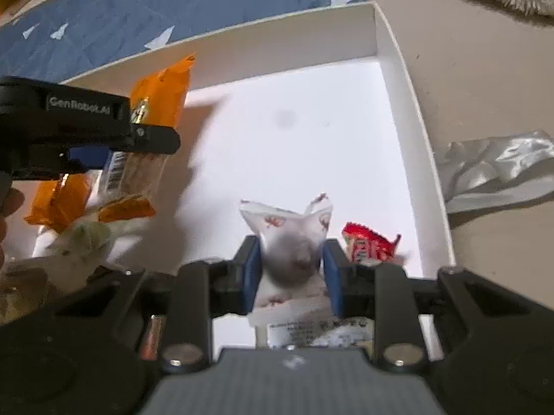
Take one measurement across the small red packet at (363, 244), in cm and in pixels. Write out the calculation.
Physical size ≈ 2.9 cm
Edge pixels: (344, 240), (396, 251)
Size in the image = sqrt((396 - 344)^2 + (251 - 240)^2) = 53 px
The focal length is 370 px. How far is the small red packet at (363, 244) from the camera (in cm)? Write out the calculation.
Depth = focal length * physical size / size in the image = 370 * 2.9 / 53 = 20.2 cm
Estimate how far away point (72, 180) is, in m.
0.27
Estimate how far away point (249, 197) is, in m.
0.25
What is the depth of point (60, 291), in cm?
20.8
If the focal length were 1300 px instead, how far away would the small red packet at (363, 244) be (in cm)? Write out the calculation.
Depth = focal length * physical size / size in the image = 1300 * 2.9 / 53 = 71.1 cm
